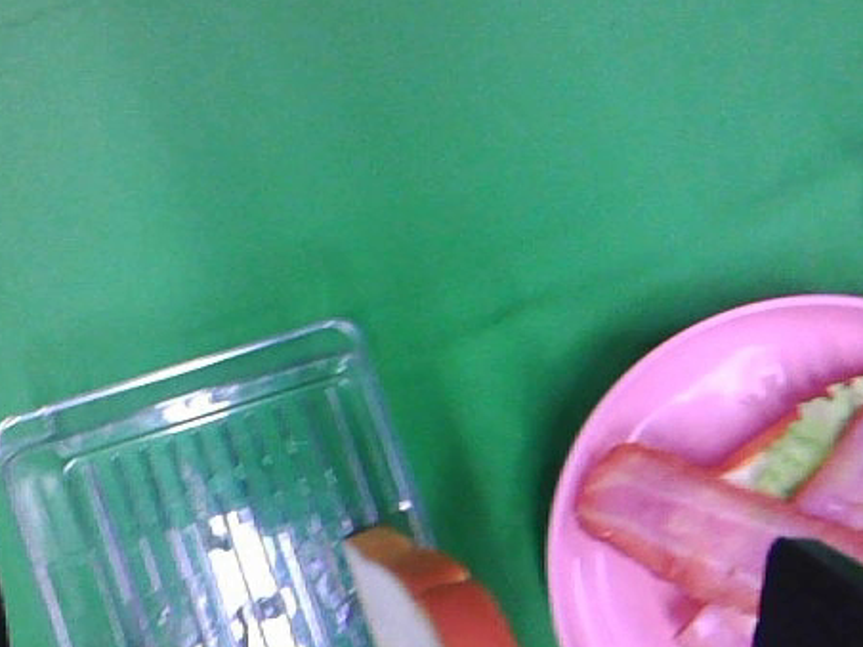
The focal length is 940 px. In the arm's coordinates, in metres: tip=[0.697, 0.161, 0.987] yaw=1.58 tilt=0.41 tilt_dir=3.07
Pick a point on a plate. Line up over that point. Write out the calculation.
Plate: at (720, 380)
Where the gripper would land: (345, 468)
Gap right in the picture ≈ 0.148 m
Gap up in the picture ≈ 0.037 m
Picture right, in the arm's axes = (cos(yaw), sin(yaw)) = (cos(1.58), sin(1.58)) = (-0.009, 1.000)
Picture up, in the arm's axes = (-sin(yaw), cos(yaw)) = (-1.000, -0.009)
Move = gap right × picture right + gap up × picture up = 0.148 × (-0.009, 1.000) + 0.037 × (-1.000, -0.009) = (-0.038, 0.148) m
New position = tip + move = (0.697, 0.161) + (-0.038, 0.148) = (0.659, 0.309) m
Length of the move = √((-0.038)² + 0.148²) = 0.153 m
Lined up before moving (within 0.02 m)? 0.153 ≥ 0.02, so no
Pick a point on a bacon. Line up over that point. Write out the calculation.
Bacon: at (703, 533)
Where the gripper would land: (345, 468)
Gap right in the picture ≈ 0.132 m
Gap up in the picture ≈ -0.020 m
Picture right, in the arm's axes = (cos(yaw), sin(yaw)) = (cos(1.58), sin(1.58)) = (-0.009, 1.000)
Picture up, in the arm's axes = (-sin(yaw), cos(yaw)) = (-1.000, -0.009)
Move = gap right × picture right + gap up × picture up = 0.132 × (-0.009, 1.000) + (-0.020) × (-1.000, -0.009) = (0.019, 0.132) m
New position = tip + move = (0.697, 0.161) + (0.019, 0.132) = (0.716, 0.293) m
Length of the move = √(0.019² + 0.132²) = 0.133 m
Lined up before moving (within 0.02 m)? 0.133 ≥ 0.02, so no
